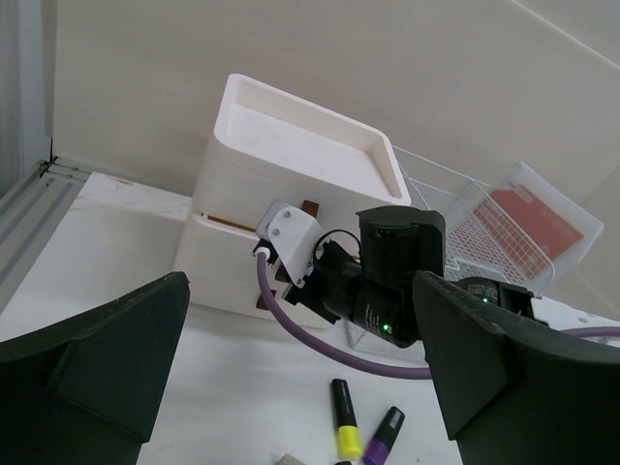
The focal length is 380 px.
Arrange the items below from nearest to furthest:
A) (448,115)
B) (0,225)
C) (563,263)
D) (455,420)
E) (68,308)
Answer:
(455,420) < (68,308) < (0,225) < (563,263) < (448,115)

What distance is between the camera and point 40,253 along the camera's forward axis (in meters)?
0.520

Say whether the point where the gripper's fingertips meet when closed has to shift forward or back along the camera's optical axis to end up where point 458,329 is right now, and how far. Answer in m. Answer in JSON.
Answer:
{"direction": "back", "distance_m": 0.045}

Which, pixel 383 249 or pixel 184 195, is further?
pixel 184 195

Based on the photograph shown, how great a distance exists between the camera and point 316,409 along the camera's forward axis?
0.502 meters

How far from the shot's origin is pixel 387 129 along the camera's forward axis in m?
0.754

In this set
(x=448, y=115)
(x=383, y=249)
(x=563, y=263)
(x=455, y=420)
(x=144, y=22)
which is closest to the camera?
(x=455, y=420)

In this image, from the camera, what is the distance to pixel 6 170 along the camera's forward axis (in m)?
0.672

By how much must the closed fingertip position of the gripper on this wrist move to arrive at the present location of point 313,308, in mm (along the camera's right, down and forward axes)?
(7, 58, 248)

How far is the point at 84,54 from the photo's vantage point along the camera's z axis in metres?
0.610

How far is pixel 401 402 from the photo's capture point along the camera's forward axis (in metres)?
0.572

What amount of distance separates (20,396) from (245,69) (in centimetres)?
67.2

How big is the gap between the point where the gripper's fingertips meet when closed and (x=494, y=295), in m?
0.236

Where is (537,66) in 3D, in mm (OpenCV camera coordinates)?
(426, -326, 712)

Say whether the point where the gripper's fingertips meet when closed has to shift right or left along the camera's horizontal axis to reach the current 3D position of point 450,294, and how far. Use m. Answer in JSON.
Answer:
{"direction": "right", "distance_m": 0.047}

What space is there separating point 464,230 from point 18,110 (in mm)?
882

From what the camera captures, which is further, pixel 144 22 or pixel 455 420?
pixel 144 22

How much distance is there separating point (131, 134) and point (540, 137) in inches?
32.78

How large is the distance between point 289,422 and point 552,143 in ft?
2.584

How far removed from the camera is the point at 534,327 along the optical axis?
8.7cm

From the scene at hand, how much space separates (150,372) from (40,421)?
4.7 centimetres

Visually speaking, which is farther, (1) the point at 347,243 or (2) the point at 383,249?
(1) the point at 347,243

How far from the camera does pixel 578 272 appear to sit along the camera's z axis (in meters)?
0.922

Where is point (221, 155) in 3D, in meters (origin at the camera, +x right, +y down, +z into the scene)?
(-0.102, -0.092, 0.425)

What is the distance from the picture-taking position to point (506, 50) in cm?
68.7

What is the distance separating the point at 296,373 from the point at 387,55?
0.553 m

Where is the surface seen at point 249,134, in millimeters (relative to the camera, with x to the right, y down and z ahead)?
(-82, -135, 494)
